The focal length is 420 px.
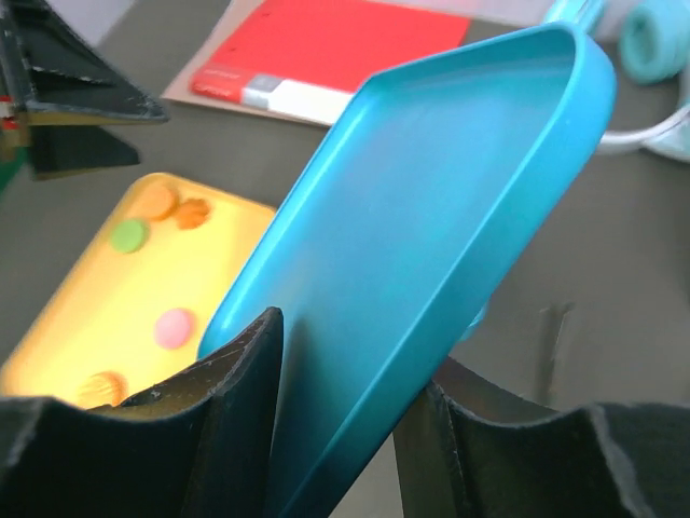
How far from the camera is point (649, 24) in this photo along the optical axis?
44.8cm

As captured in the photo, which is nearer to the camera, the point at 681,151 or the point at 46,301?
the point at 681,151

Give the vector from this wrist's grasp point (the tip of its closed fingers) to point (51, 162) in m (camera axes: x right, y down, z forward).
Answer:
(-0.221, -0.097, 0.171)

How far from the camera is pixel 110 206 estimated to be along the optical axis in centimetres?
54.1

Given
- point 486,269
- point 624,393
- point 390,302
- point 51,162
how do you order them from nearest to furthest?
point 486,269
point 390,302
point 51,162
point 624,393

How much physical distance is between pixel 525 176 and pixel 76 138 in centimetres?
36.3

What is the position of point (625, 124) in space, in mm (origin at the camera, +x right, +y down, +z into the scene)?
(316, -155, 470)

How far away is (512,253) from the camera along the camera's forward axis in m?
0.082

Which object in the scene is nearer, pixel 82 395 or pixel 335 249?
pixel 335 249

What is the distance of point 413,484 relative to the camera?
8.8 cm

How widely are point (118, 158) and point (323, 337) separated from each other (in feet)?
1.014

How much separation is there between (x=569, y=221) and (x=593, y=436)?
18.12 inches

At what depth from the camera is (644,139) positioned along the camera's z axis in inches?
17.05

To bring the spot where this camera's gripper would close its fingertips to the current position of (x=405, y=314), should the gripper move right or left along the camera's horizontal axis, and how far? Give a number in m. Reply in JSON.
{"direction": "right", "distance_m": 0.018}

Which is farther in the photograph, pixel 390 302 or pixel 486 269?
pixel 390 302

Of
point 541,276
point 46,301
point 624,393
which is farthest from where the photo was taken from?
point 46,301

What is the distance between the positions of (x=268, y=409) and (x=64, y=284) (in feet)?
1.621

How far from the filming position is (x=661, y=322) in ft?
1.255

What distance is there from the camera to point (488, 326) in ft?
1.331

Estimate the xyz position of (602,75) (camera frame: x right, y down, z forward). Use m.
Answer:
(0.051, -0.037, 0.083)

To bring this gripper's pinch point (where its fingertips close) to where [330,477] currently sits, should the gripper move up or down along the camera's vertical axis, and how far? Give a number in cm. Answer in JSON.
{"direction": "down", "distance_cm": 2.6}

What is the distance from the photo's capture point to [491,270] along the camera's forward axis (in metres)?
0.082

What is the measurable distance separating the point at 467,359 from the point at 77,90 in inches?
14.46

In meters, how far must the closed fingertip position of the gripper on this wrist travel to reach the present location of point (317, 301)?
0.013

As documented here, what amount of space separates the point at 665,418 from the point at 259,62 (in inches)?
24.60

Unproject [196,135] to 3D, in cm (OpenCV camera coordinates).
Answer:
(-19.9, -17.1, 56.5)

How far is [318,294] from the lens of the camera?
14.2 centimetres
